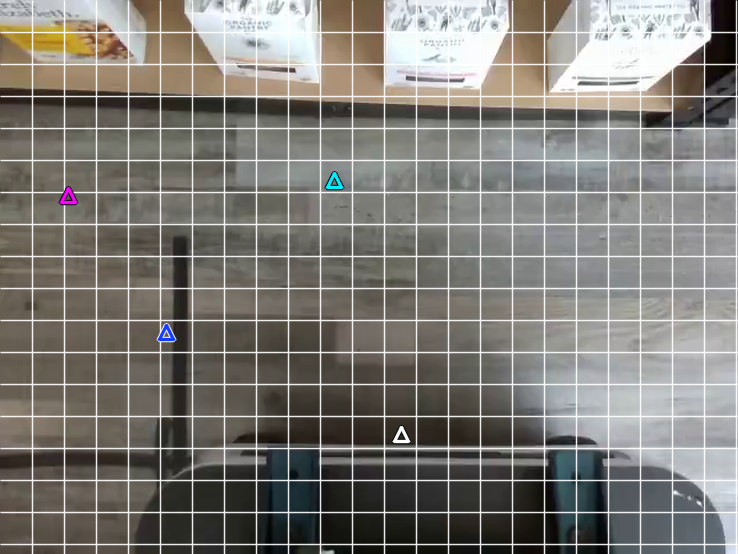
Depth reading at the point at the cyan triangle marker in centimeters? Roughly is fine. 94 centimetres
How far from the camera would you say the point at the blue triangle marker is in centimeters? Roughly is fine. 93 centimetres
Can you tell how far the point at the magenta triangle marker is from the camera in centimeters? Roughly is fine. 94 centimetres
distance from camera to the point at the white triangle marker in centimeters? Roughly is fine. 92 centimetres
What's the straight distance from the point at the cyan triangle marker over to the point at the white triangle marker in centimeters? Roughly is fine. 35 centimetres
